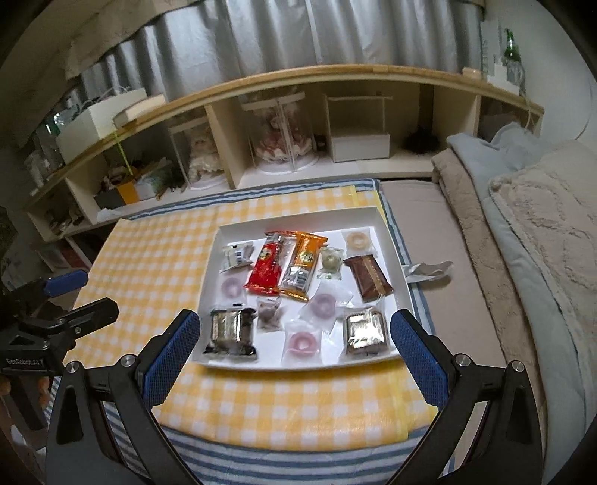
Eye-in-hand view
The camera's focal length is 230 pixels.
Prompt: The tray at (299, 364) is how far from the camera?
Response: Looks like 28.9 centimetres.

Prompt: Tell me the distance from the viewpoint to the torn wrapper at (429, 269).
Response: Estimated at 34.2 centimetres.

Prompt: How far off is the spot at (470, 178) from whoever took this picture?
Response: Roughly 37.0 centimetres from the viewpoint.

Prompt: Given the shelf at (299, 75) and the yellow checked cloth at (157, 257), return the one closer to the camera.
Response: The shelf, it seems.

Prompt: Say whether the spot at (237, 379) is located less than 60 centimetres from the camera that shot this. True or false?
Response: true

